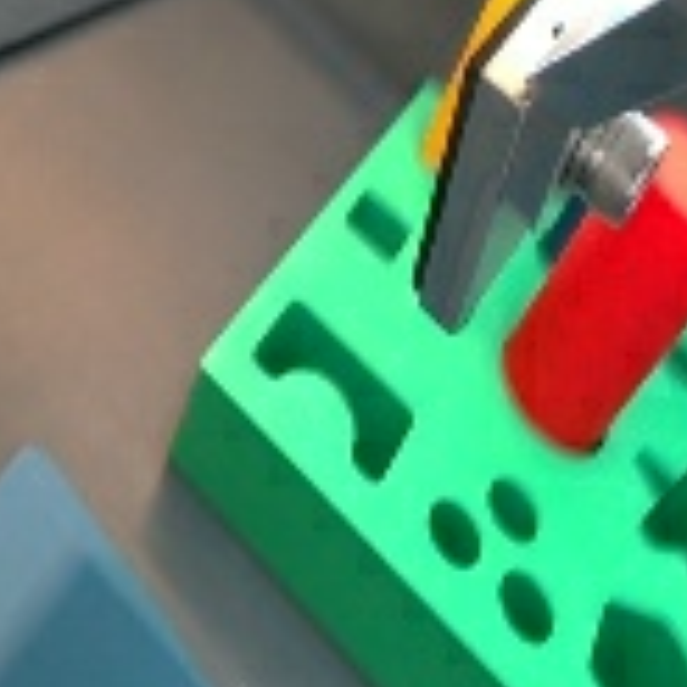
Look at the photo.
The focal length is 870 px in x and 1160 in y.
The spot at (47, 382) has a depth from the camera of 36 centimetres.
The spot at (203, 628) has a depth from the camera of 34 centimetres.
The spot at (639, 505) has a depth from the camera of 40 centimetres.
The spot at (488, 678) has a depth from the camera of 33 centimetres.
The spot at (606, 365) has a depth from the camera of 37 centimetres.
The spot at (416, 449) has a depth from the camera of 36 centimetres.
